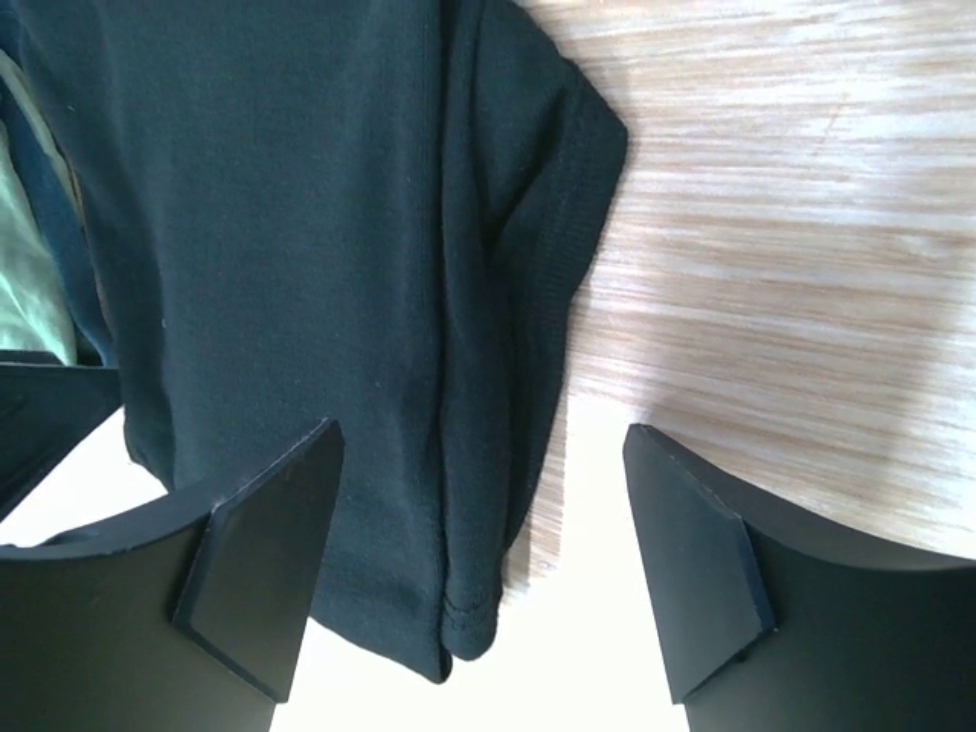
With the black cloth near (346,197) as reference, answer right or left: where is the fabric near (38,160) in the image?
left

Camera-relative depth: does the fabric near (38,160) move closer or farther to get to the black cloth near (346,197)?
closer

